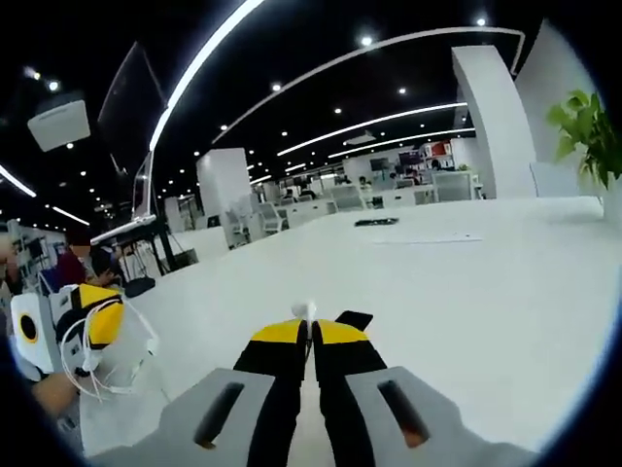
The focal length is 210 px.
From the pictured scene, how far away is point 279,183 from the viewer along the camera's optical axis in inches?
206.06

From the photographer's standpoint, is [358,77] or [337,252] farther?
[358,77]

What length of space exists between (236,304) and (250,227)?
3.701m

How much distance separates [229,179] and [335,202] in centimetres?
305.3

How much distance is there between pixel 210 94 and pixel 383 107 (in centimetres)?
356.0

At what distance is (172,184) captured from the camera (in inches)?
184.71

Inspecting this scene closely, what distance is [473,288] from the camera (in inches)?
6.93

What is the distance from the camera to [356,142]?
488.1 centimetres

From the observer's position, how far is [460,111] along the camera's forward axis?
3.329m

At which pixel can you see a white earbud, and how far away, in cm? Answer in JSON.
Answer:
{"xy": [304, 310], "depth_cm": 12.3}

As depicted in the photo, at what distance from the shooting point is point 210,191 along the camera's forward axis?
4451mm

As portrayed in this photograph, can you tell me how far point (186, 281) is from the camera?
428 mm

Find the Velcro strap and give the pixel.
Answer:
(352, 321)

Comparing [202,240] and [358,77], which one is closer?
[202,240]

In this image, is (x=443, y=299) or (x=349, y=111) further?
(x=349, y=111)

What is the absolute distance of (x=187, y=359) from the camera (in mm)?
157

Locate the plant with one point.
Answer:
[586, 132]

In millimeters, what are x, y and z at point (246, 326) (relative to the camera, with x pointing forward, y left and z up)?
(218, 75, -112)

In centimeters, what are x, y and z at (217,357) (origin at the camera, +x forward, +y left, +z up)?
(16.4, 9.3, -12.7)

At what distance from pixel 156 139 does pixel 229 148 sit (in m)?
2.220
